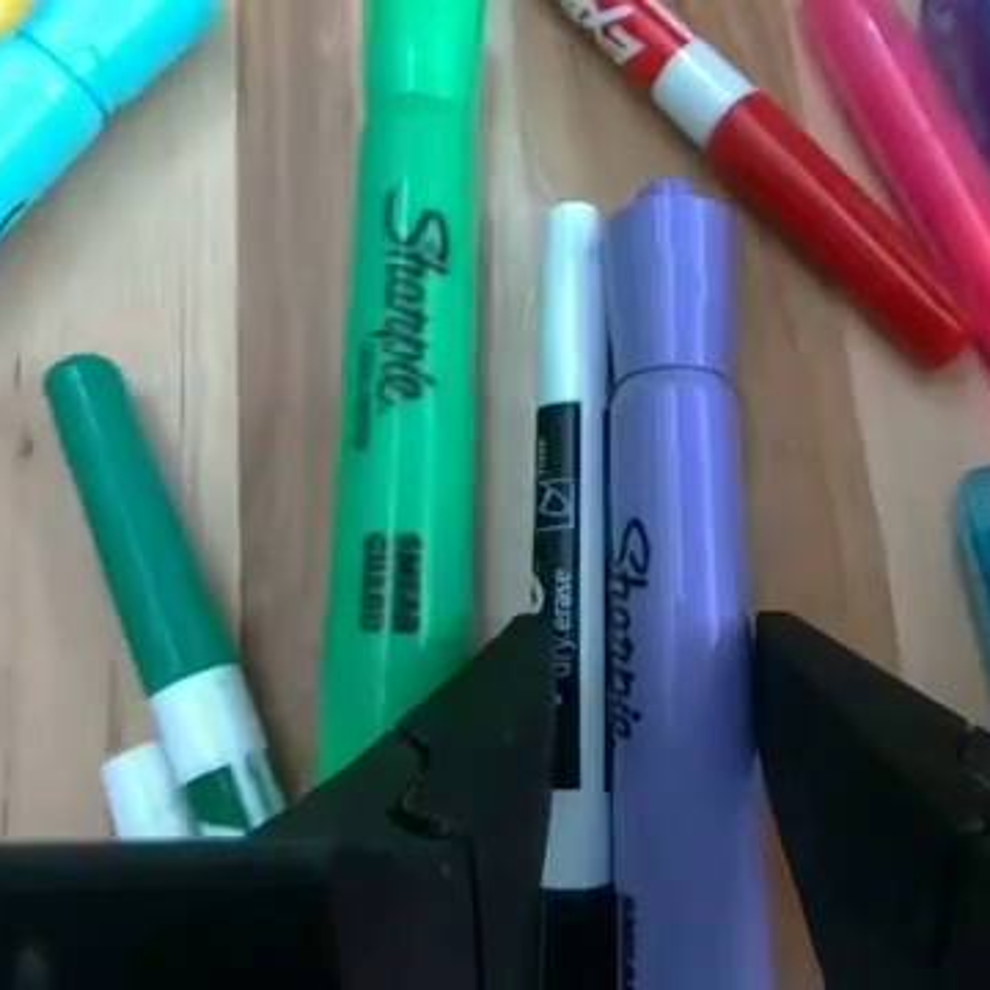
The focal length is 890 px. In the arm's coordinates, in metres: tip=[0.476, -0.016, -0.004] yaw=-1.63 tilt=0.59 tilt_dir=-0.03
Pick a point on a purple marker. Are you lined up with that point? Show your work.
Purple marker: at (686, 801)
Spot straight below the gripper: (663, 648)
Gap right in the picture ≈ 0.001 m
Gap up in the picture ≈ -0.017 m
Picture right, in the arm's axes = (cos(yaw), sin(yaw)) = (cos(-1.63), sin(-1.63)) = (-0.059, -0.998)
Picture up, in the arm's axes = (-sin(yaw), cos(yaw)) = (0.998, -0.059)
Move = gap right * picture right + gap up * picture up = 0.001 * (-0.059, -0.998) + (-0.017) * (0.998, -0.059) = (-0.017, 0.000) m
Goal = tip + move = (0.476, -0.016) + (-0.017, 0.000) = (0.459, -0.016) m
Distance to move = sqrt((-0.017)^2 + 0.000^2) = 0.017 m
Lined up (within 0.02 m)? 0.017 < 0.02, so yes
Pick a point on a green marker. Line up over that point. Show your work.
Green marker: at (171, 622)
Spot straight below the gripper: (663, 648)
Gap right in the picture ≈ -0.056 m
Gap up in the picture ≈ 0.002 m
Picture right, in the arm's axes = (cos(yaw), sin(yaw)) = (cos(-1.63), sin(-1.63)) = (-0.059, -0.998)
Picture up, in the arm's axes = (-sin(yaw), cos(yaw)) = (0.998, -0.059)
Move = gap right * picture right + gap up * picture up = -0.056 * (-0.059, -0.998) + 0.002 * (0.998, -0.059) = (0.005, 0.056) m
Goal = tip + move = (0.476, -0.016) + (0.005, 0.056) = (0.481, 0.040) m
Distance to move = sqrt(0.005^2 + 0.056^2) = 0.056 m
Already lined up (within 0.02 m)? 0.056 >= 0.02, so no
